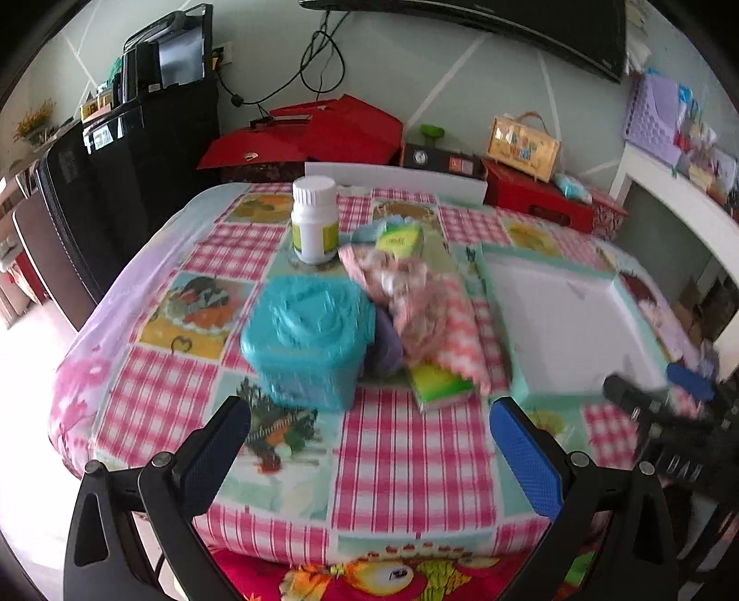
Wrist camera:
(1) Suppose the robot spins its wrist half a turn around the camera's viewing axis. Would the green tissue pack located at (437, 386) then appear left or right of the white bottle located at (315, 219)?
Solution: left
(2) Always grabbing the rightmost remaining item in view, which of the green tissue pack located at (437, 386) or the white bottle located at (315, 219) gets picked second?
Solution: the white bottle
